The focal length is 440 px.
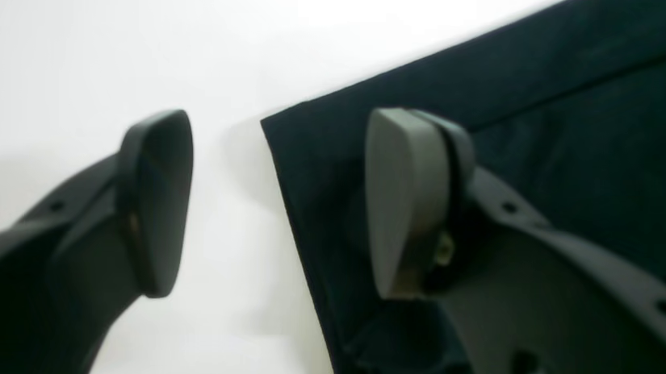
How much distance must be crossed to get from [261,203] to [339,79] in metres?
0.061

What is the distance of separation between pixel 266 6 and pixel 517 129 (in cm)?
11.0

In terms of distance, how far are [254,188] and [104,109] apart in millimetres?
77

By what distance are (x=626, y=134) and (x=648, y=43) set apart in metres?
0.033

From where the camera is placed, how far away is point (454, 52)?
169mm

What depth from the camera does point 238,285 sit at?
19.2cm

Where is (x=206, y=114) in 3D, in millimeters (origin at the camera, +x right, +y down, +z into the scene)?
(-54, -31, 182)

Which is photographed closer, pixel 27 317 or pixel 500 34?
pixel 27 317

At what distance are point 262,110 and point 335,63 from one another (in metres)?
0.035

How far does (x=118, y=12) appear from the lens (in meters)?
0.178

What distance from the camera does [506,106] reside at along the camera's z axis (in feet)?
0.567

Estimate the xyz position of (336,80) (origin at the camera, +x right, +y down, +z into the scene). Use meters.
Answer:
(0.001, -0.043, 0.175)

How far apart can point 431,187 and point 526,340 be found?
2.9cm

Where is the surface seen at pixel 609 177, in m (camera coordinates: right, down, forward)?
(0.102, -0.004, 0.174)

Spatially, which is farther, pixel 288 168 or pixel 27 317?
pixel 288 168

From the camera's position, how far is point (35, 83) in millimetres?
187

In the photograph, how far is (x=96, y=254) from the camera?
76mm

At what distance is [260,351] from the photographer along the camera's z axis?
196 millimetres

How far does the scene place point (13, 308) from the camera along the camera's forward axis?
0.061m

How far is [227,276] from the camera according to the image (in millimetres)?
192

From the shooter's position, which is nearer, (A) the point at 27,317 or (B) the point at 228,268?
(A) the point at 27,317
